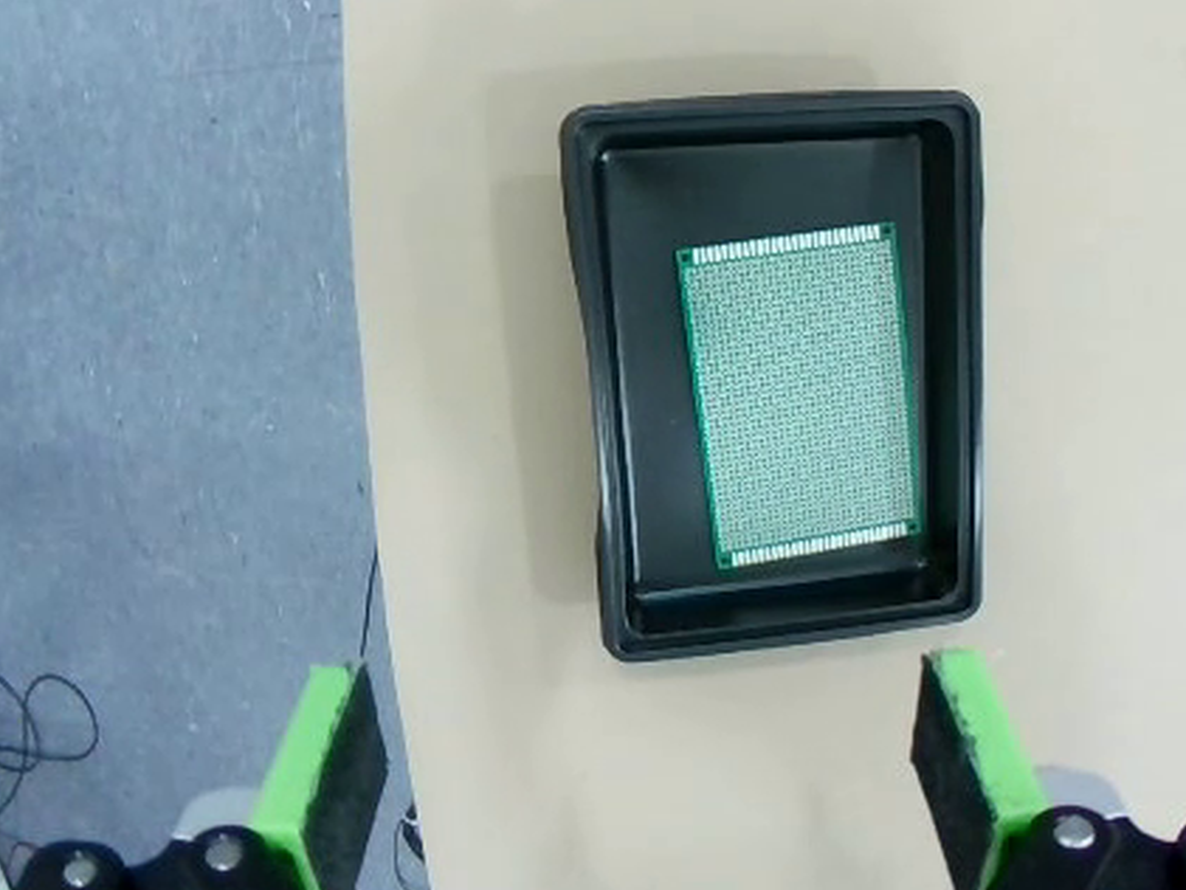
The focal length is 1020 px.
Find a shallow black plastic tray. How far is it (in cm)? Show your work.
Pixel: (669, 176)
Endpoints: (765, 96), (807, 641)
Span in pixels = √((807 - 765)² + (641 - 96)²) = 547 px
Actual span ≈ 18.9 cm
Distance = focal length · actual span / span in pixels = 1020 · 18.9 / 547 = 35.2 cm
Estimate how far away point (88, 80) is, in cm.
110.9
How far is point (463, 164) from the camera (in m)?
0.338
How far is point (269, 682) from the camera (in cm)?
127.5
